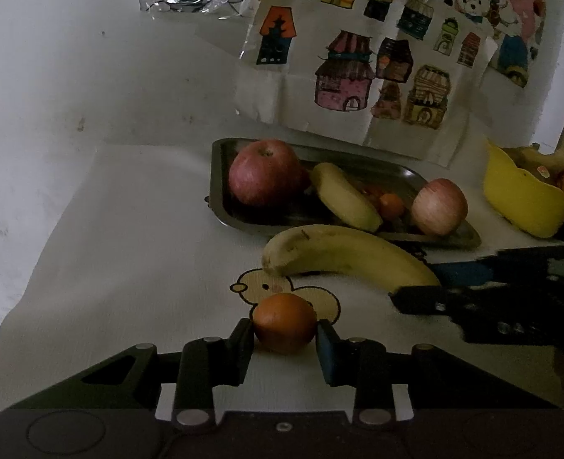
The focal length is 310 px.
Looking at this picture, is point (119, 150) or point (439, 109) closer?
point (119, 150)

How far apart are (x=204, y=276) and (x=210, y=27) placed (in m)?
0.294

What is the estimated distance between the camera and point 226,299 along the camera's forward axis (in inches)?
7.66

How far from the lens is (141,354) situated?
0.088m

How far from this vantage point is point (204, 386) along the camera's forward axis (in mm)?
74

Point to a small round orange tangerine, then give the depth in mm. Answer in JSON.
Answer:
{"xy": [285, 321], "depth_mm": 147}

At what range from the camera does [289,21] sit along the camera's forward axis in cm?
32.2

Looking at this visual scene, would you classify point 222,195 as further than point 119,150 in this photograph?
No

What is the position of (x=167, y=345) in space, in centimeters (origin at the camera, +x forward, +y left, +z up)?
(15.6, 6.4, -6.3)

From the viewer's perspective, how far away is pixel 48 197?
36.8 centimetres

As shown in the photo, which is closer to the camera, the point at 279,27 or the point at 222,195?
the point at 222,195

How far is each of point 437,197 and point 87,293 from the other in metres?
0.310

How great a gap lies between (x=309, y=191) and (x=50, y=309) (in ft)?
0.793

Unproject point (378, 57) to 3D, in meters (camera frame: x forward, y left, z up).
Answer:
(0.361, -0.128, 0.234)

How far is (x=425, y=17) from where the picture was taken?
0.335 meters

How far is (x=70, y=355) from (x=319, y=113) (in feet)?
1.242

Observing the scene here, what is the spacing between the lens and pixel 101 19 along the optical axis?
26.4 cm

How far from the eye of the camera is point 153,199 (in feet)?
0.895

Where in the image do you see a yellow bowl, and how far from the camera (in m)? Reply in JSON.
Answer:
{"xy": [525, 202], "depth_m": 0.373}
